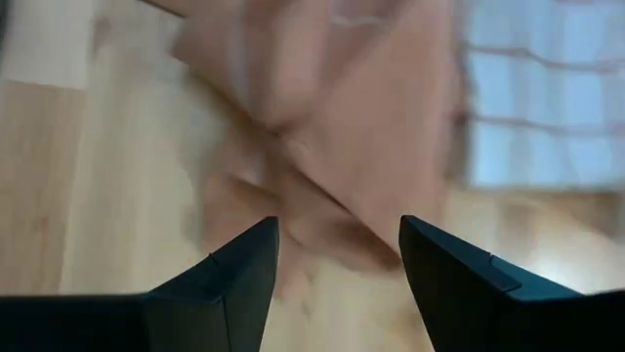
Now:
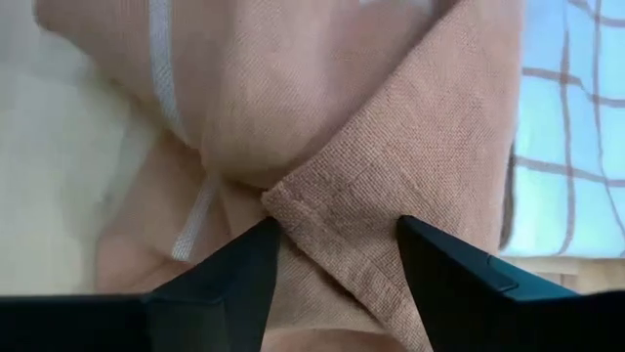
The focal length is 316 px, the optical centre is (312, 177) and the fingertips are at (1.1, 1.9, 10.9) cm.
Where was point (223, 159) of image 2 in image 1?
[267, 120]
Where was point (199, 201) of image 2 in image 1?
[258, 149]
